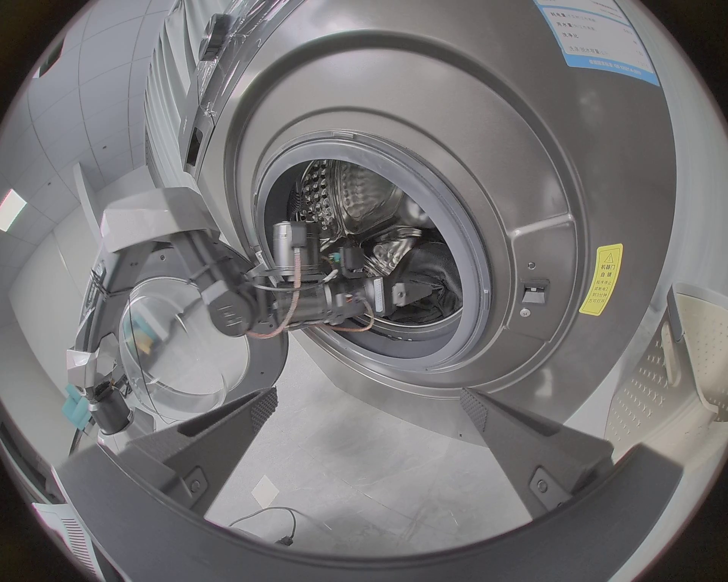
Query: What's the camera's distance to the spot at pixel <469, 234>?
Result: 0.119 m
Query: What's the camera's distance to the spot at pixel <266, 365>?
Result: 0.389 m
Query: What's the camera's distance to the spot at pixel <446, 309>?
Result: 0.319 m
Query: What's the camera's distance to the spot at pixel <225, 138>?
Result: 0.171 m
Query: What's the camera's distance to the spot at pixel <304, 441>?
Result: 0.528 m
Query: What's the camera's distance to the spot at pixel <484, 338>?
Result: 0.167 m
